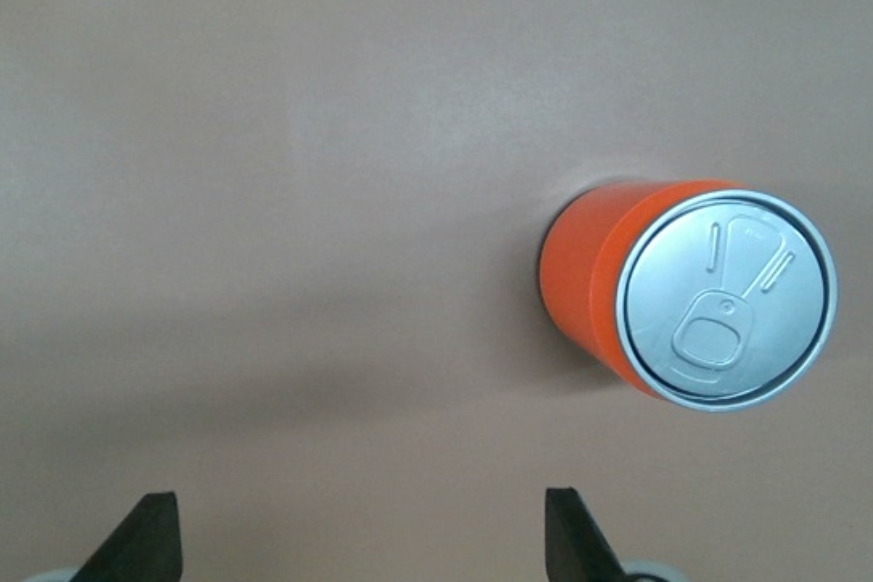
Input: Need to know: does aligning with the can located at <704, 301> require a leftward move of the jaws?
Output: No
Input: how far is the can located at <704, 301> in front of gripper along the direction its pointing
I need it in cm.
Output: Around 29 cm to go.
